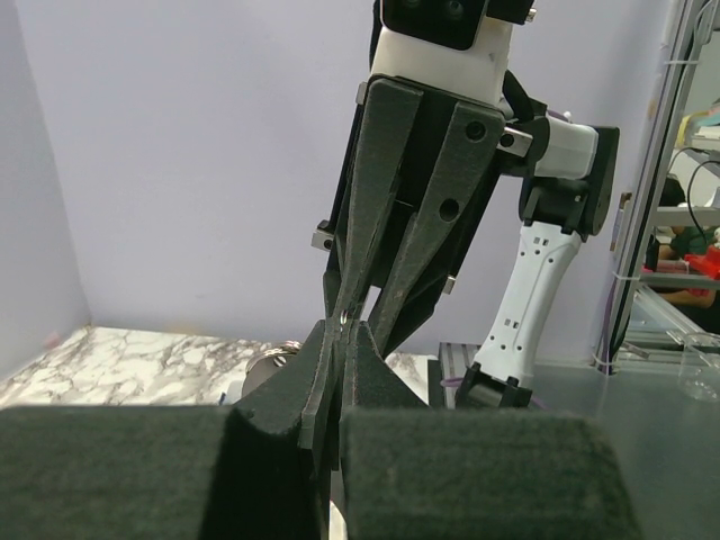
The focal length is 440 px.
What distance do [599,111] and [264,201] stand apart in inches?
22.78

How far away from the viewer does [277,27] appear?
2.294ft

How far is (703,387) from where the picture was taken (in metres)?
0.744

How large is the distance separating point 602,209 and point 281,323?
0.613m

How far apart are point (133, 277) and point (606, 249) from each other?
2.976 feet

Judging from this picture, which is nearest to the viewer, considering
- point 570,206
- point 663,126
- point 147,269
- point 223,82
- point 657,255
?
point 570,206

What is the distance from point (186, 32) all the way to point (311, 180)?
31.1cm

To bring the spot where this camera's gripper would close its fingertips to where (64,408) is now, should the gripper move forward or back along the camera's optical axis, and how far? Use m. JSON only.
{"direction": "back", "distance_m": 0.114}

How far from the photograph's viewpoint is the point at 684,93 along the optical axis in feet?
2.075

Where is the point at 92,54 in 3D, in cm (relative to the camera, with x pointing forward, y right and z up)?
(74.4, -46.3, 37.7)

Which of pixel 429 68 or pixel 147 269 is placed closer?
pixel 429 68

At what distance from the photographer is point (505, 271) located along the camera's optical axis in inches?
32.08

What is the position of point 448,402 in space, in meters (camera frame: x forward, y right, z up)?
(0.719, 0.138, -0.207)

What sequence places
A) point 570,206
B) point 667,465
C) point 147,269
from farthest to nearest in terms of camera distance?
point 147,269 → point 667,465 → point 570,206

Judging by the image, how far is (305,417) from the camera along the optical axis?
7.3 centimetres

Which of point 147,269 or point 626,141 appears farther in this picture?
point 147,269

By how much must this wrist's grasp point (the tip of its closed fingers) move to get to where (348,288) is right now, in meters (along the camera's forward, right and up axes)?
(0.027, 0.001, 0.014)

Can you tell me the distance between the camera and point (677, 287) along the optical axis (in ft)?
4.015

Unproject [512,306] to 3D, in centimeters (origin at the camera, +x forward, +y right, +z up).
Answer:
(52.7, 17.8, -3.7)

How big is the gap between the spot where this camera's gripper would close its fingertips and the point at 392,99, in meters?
0.094

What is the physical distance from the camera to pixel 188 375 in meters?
0.764

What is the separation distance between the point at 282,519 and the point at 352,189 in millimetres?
141

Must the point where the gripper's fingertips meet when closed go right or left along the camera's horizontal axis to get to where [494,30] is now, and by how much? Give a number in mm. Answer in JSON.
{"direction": "right", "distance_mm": 57}

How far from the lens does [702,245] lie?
1411 mm

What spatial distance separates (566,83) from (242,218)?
594mm

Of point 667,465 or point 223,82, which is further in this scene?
point 223,82

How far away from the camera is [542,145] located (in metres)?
0.324
